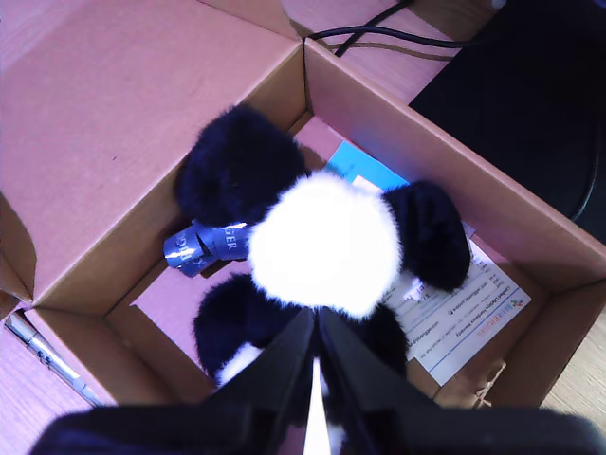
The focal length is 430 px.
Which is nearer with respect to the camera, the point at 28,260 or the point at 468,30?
the point at 28,260

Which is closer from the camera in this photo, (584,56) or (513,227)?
(513,227)

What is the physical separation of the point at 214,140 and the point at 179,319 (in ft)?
0.377

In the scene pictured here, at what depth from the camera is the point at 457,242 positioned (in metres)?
0.241

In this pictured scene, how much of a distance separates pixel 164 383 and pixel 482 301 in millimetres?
196

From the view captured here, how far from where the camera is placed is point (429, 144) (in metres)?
0.237

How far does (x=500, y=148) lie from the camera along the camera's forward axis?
0.949 ft

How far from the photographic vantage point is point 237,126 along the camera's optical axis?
8.82 inches

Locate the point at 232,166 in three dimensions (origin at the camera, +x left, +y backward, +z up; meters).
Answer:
(0.035, -0.216, 0.031)

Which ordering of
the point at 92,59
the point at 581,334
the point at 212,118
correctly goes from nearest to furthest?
the point at 581,334 < the point at 212,118 < the point at 92,59

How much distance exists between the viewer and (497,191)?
225 millimetres

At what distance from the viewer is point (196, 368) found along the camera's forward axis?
256 mm

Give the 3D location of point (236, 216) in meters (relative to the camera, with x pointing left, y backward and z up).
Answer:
(0.034, -0.221, 0.006)

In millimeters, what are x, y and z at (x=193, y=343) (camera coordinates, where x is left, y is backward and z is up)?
(65, -260, -70)

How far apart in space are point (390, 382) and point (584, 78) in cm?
31.1

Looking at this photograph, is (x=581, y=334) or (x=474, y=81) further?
(x=474, y=81)

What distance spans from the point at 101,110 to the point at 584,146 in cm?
30.7

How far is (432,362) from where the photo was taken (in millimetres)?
255

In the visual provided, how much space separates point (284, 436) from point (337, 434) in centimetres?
2.0

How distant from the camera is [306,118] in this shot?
0.307 m

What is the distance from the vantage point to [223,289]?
241 millimetres

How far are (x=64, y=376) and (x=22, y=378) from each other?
0.100ft

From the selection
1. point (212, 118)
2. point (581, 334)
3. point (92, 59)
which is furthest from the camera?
point (92, 59)
